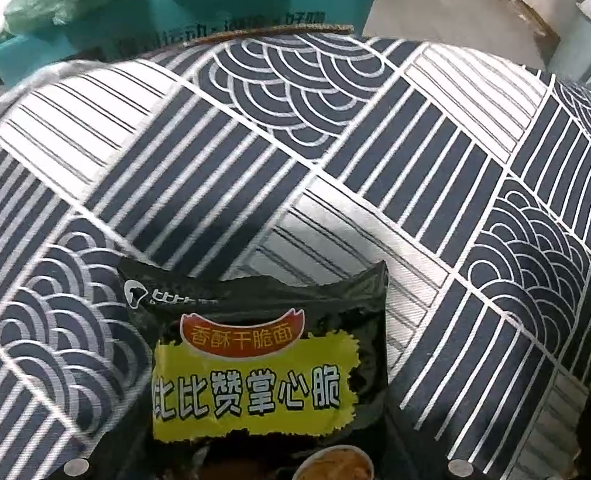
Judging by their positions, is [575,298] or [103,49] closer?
[575,298]

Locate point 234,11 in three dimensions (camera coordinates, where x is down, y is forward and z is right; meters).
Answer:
(-0.197, 0.259, -0.045)

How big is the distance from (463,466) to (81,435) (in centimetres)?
13.3

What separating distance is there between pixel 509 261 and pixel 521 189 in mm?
44

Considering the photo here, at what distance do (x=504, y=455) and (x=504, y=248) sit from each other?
95 millimetres

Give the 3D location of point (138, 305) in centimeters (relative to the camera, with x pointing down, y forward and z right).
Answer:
(1.7, 9.3, -4.4)

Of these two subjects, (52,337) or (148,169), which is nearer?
(52,337)

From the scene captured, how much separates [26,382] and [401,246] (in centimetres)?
16.9

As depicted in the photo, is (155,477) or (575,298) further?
(575,298)

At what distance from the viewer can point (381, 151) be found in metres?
0.159

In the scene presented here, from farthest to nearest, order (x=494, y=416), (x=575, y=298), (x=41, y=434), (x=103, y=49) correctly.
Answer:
1. (x=103, y=49)
2. (x=575, y=298)
3. (x=494, y=416)
4. (x=41, y=434)

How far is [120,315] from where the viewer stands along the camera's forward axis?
4.95 inches

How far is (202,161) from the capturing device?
149 millimetres

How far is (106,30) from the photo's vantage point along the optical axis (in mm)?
228

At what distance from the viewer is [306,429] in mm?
83

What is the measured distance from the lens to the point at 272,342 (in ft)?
0.297

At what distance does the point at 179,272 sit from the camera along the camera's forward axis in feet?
0.442

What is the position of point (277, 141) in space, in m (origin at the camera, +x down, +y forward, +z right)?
(-0.044, 0.155, -0.008)

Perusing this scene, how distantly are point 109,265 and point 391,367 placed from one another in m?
0.120

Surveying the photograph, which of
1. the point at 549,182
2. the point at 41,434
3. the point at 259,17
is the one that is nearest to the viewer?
the point at 41,434

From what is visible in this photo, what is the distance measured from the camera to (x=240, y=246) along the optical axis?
0.140 m

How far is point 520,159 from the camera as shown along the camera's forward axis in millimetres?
169

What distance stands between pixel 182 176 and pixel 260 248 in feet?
0.151
